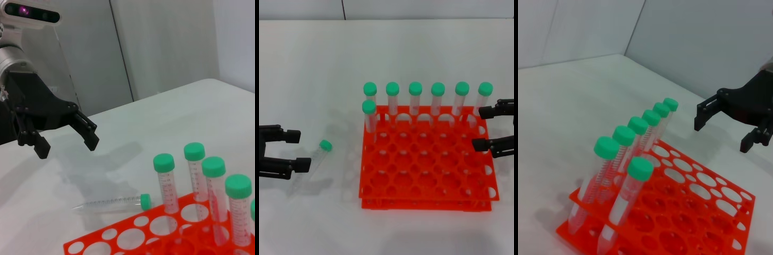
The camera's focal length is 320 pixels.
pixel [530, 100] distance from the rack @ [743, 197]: 35.4 cm
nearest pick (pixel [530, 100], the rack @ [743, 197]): the rack @ [743, 197]
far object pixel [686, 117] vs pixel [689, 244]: pixel [686, 117]
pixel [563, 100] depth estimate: 57.0 cm
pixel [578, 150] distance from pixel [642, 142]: 12.7 cm
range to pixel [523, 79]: 57.4 cm
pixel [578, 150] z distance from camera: 45.4 cm
